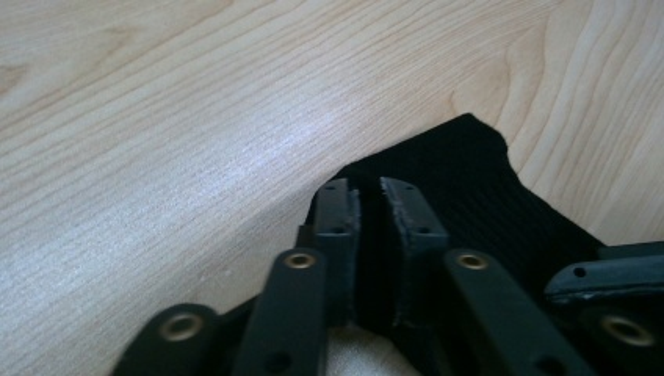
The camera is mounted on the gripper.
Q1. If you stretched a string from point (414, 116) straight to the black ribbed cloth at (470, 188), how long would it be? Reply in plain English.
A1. My estimate is 4.1 centimetres.

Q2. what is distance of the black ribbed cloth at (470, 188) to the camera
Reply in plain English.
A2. About 12.6 centimetres from the camera.

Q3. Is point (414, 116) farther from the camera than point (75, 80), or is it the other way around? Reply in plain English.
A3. Point (414, 116) is deeper.

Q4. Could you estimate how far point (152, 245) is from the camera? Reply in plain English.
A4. Approximately 10.1 centimetres.

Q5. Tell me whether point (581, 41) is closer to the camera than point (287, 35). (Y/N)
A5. N

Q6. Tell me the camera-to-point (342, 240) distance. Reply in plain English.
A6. Maybe 7.4 centimetres.

